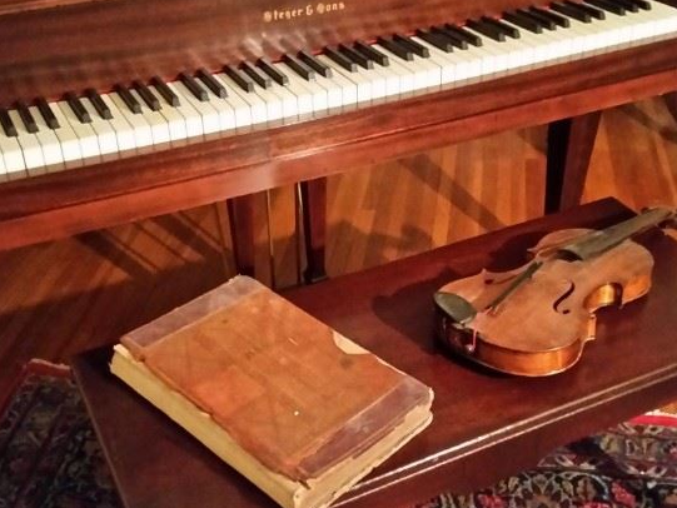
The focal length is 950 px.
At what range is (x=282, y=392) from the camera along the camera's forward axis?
1.21m

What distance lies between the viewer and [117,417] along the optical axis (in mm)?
1248

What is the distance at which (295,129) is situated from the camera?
1572mm

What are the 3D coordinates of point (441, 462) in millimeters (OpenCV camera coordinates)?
(130, 264, 1198)

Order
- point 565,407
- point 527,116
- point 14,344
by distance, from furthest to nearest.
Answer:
point 14,344 → point 527,116 → point 565,407

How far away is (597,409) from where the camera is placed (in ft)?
4.28

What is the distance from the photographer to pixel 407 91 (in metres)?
1.65

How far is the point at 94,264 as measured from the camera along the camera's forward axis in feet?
8.24

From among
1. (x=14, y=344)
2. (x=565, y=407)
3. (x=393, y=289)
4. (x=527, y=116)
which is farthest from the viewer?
(x=14, y=344)

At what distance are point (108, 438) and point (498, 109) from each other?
913 millimetres

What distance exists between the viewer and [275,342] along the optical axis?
1.30m

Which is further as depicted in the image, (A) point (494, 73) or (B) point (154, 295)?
(B) point (154, 295)

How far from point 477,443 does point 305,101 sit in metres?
0.66

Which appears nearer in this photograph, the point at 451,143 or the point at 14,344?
the point at 451,143

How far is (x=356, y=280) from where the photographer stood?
4.93ft

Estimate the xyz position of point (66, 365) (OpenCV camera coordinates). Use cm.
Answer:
(-61, 25, 213)

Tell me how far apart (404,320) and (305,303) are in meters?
0.16

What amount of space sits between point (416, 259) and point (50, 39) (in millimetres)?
683

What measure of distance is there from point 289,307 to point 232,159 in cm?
31

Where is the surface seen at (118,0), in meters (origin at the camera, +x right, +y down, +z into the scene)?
(-0.35, -0.41, 1.52)

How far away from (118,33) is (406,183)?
143cm

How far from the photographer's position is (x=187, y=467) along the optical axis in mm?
1167

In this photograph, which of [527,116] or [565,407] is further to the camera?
[527,116]
